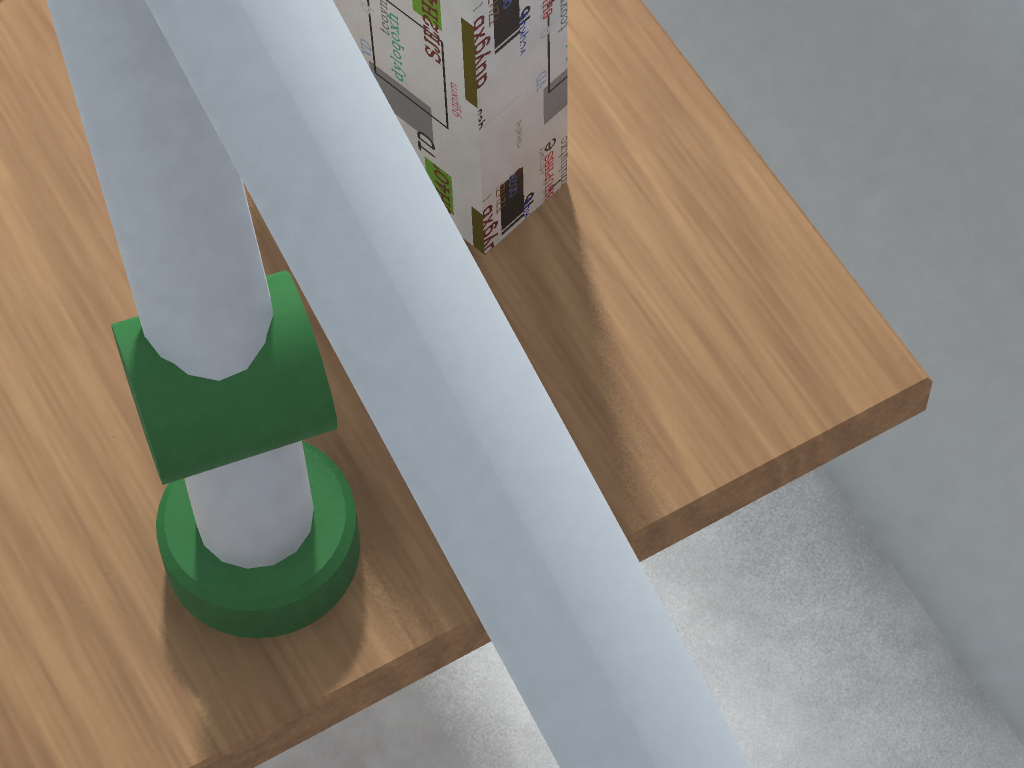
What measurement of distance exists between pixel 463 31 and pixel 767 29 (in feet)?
1.843

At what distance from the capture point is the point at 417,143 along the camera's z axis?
3.870 ft

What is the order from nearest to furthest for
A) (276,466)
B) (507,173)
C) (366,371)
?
(366,371)
(276,466)
(507,173)

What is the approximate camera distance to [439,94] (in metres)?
1.129

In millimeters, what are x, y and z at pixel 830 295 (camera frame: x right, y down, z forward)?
(144, -40, 1196)

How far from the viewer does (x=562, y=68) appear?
3.772ft

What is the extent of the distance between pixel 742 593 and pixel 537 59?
0.769 meters

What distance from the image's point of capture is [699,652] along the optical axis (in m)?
1.803

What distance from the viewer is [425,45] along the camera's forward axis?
1.106 metres

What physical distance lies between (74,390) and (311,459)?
0.129 m

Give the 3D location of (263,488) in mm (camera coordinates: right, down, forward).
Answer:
(-98, 41, 1038)

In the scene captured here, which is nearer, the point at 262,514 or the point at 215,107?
the point at 215,107

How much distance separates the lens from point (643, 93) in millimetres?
1254

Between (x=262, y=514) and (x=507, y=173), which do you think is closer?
(x=262, y=514)

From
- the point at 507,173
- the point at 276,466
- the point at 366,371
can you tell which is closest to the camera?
the point at 366,371

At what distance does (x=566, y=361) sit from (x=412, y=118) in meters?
0.128

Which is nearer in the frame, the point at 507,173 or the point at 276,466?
the point at 276,466

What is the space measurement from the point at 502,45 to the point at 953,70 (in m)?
0.391

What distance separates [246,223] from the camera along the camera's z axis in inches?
37.33

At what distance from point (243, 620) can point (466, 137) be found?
0.749 ft

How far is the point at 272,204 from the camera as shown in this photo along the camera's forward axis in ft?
2.486

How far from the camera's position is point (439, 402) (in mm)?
745

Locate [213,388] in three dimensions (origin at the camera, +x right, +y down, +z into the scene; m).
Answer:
(-0.110, 0.002, 0.973)
